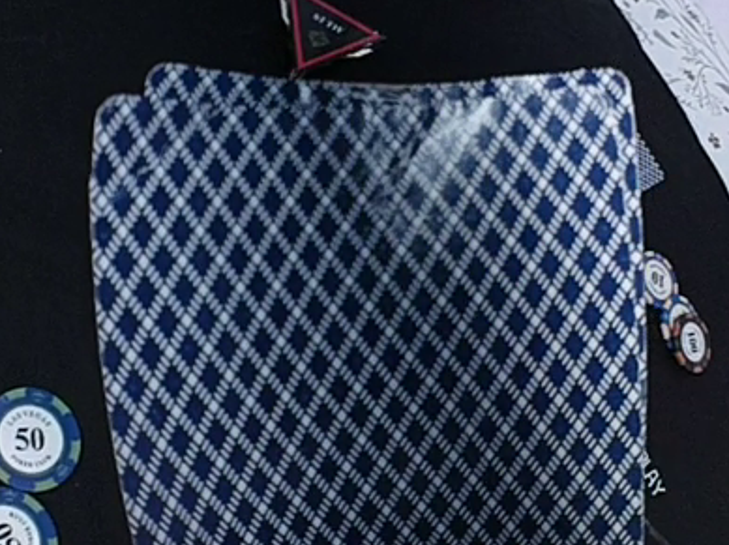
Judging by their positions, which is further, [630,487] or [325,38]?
[325,38]

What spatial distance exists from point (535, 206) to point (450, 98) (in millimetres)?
15

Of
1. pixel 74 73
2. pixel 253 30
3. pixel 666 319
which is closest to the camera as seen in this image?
pixel 74 73

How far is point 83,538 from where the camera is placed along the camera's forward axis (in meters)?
0.21

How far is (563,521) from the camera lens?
2.63 inches

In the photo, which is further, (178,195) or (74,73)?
(74,73)

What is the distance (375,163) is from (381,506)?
0.04m

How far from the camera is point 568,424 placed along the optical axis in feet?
0.22

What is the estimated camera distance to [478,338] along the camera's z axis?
0.07 meters

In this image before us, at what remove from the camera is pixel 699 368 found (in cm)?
36.7

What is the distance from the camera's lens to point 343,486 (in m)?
0.06

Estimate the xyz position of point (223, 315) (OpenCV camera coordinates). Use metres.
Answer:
(-0.014, 0.004, 0.063)

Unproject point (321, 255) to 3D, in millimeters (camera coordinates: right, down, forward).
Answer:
(-4, -2, 65)

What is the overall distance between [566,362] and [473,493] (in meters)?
0.02

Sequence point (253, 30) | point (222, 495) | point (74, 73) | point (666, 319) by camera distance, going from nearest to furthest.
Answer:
point (222, 495) < point (74, 73) < point (253, 30) < point (666, 319)

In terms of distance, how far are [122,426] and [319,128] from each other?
0.04m

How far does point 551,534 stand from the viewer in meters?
0.07

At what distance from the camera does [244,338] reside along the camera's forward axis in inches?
2.48

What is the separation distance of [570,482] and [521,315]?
2.0 cm

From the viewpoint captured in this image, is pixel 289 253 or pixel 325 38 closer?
pixel 289 253

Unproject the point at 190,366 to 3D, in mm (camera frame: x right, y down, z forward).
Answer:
(-17, 9, 62)

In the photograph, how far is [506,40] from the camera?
404 mm
